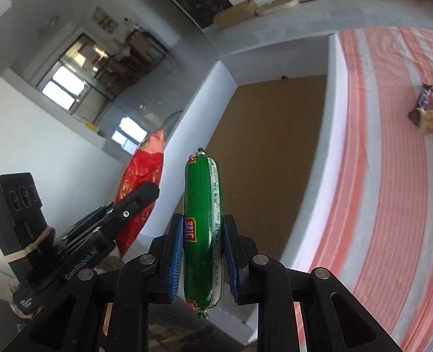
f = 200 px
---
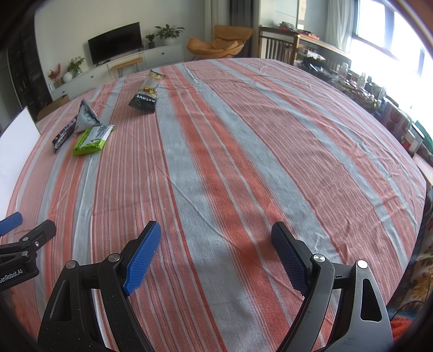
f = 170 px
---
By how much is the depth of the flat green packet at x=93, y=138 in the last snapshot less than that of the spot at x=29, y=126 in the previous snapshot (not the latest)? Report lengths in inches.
33.3 in
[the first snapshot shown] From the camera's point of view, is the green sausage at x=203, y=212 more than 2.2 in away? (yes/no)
yes
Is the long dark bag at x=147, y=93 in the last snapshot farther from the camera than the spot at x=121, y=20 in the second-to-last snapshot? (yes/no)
no
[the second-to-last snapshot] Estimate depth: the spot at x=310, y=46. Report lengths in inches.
approximately 11.6 in
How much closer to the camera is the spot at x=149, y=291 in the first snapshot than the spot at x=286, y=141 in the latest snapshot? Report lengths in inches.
4.8 in
